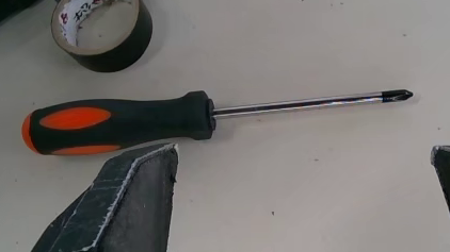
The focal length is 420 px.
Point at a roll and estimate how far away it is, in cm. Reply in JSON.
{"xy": [101, 21], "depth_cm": 23.5}
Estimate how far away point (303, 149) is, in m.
0.204
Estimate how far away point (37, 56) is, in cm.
23.9
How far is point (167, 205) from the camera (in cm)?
9.4
